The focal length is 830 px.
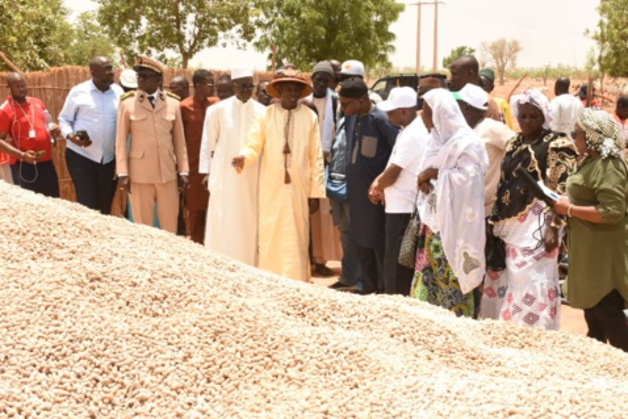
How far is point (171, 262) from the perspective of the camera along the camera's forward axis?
350 cm

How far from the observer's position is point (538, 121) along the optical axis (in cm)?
448

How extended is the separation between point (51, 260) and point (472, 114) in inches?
107

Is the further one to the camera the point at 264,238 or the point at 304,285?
the point at 264,238

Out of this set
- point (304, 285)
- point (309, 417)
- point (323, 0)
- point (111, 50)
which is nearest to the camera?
point (309, 417)

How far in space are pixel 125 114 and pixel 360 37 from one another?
75.5ft

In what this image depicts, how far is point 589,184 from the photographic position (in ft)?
13.4

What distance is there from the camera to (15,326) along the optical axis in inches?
110

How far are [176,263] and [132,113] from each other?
3393 mm

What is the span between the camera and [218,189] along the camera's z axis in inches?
263

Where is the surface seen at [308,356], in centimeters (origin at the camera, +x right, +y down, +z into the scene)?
(-2, 50, 281)

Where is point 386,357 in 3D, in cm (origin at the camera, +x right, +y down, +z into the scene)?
(25, 51, 284)

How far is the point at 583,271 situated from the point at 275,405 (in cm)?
218

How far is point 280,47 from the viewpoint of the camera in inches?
1115

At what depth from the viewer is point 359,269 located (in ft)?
21.4

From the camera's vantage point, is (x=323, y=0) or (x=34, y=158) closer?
(x=34, y=158)

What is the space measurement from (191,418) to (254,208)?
417cm

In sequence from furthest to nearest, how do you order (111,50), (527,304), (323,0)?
(111,50)
(323,0)
(527,304)

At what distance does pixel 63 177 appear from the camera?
364 inches

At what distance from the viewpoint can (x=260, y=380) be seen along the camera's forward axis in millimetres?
2716

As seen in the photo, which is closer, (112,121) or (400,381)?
(400,381)

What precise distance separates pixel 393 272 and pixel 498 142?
3.71 ft

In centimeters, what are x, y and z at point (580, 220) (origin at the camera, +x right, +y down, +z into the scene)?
(133, 5, 419)
